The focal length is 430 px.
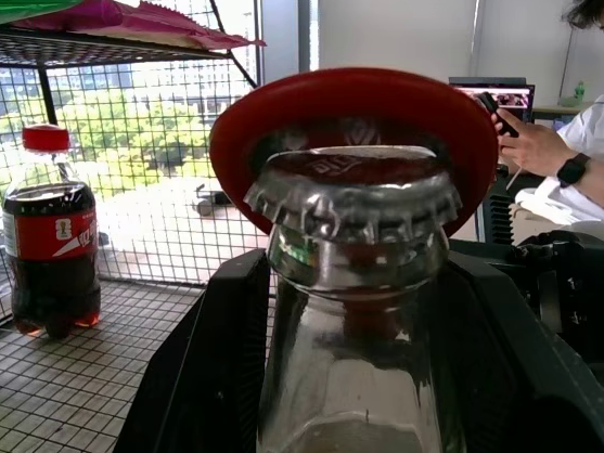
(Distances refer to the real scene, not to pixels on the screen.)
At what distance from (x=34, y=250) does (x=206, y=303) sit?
0.918ft

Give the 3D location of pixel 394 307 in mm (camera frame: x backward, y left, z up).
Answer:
(-75, -16, -14)

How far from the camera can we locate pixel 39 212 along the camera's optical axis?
293 mm

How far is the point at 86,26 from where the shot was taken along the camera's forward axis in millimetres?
178

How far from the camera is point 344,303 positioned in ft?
0.25

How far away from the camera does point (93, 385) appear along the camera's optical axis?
10.76 inches

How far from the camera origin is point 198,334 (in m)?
0.07

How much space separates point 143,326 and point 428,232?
12.49 inches

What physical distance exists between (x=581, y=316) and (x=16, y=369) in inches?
13.05

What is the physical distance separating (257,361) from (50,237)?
0.28 m

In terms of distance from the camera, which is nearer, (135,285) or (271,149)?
(271,149)

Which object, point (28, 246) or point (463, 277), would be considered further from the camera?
point (28, 246)

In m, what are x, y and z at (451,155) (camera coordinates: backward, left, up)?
(-0.075, -0.027, 0.013)

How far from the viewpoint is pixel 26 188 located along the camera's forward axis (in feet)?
0.98

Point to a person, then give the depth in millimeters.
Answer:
(601, 134), 927 millimeters

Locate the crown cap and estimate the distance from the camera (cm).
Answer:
(350,195), 6.7 cm

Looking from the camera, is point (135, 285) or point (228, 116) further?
point (135, 285)

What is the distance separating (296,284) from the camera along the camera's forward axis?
7.8cm

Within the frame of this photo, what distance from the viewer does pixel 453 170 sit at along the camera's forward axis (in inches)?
3.00
